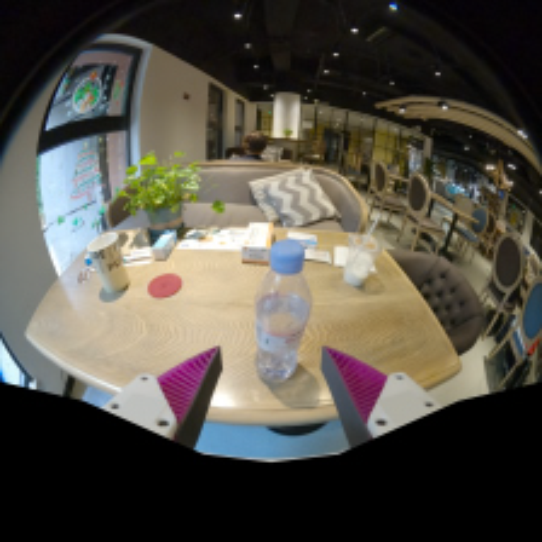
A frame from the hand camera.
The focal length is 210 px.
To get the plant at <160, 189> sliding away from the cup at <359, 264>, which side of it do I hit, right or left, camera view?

right

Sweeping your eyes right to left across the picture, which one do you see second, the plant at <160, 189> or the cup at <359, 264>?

the plant

